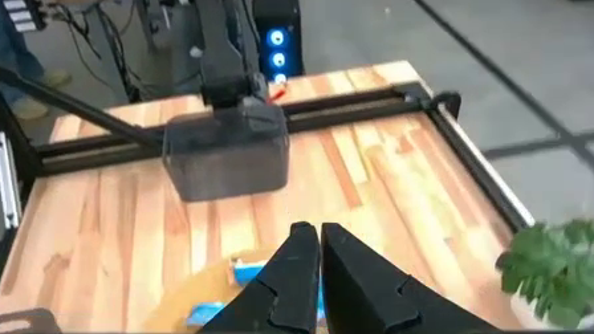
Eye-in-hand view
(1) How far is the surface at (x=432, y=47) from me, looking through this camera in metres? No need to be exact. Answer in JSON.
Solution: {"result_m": 2.7}
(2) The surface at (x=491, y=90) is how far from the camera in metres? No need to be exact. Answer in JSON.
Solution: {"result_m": 2.3}
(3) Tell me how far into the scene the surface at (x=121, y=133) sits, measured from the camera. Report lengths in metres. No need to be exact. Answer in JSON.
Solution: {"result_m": 0.7}
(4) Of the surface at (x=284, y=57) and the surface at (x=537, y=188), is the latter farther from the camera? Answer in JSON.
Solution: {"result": false}
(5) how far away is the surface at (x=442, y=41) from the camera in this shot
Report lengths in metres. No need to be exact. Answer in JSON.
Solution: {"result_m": 2.8}
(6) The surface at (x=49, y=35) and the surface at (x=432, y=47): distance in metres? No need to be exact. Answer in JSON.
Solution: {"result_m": 2.6}
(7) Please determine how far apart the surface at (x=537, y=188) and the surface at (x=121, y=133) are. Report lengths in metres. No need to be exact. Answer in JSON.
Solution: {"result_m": 1.7}
